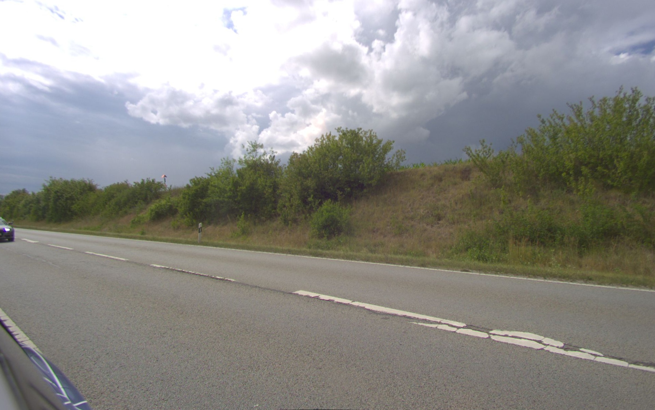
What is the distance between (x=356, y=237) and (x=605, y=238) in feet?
27.5

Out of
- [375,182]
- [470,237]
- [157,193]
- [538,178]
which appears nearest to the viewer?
[470,237]

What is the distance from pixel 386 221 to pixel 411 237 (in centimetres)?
200

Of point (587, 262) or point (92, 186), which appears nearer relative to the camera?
point (587, 262)

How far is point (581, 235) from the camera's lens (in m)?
10.1

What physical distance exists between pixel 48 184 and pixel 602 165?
64626mm

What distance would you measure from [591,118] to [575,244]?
5496mm

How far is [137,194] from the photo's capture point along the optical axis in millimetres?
38152

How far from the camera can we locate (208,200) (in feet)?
79.6

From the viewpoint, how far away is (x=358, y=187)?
733 inches

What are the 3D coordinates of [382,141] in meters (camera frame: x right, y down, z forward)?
(3.34, -3.37, 19.02)

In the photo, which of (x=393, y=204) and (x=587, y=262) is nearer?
(x=587, y=262)

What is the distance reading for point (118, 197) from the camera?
38.1 metres

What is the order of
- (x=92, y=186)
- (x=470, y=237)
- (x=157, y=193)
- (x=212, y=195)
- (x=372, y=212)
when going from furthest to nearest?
(x=92, y=186), (x=157, y=193), (x=212, y=195), (x=372, y=212), (x=470, y=237)

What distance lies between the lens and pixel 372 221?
15339 millimetres

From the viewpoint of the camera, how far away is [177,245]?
1594 centimetres

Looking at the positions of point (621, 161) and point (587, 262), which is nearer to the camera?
point (587, 262)

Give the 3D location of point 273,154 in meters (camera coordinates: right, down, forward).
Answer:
(-3.71, -3.65, 25.99)

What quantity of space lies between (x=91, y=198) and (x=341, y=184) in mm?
40532

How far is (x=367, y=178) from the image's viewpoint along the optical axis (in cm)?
1772

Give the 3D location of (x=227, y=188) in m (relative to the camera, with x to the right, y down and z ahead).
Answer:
(-7.52, -1.19, 26.89)

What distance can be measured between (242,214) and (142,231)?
9634 mm

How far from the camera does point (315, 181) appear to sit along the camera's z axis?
18.4m
